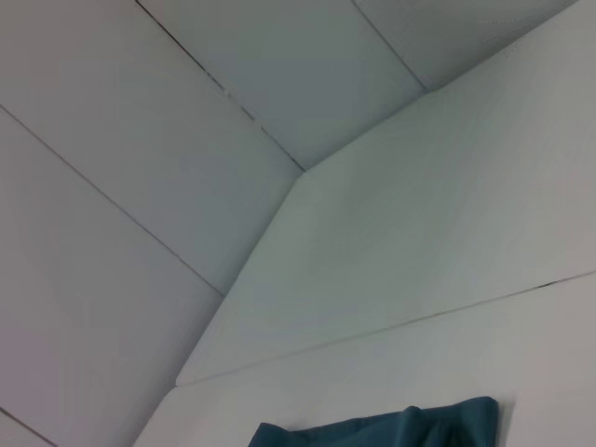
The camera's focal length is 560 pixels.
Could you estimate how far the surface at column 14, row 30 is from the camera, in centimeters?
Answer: 97.2 cm
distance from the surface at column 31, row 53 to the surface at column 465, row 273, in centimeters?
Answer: 83.5 cm
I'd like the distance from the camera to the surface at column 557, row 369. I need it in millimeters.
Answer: 397 mm
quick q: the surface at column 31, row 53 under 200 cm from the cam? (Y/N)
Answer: Y
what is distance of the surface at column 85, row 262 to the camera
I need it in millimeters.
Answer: 975 mm
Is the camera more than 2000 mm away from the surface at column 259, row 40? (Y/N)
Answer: N
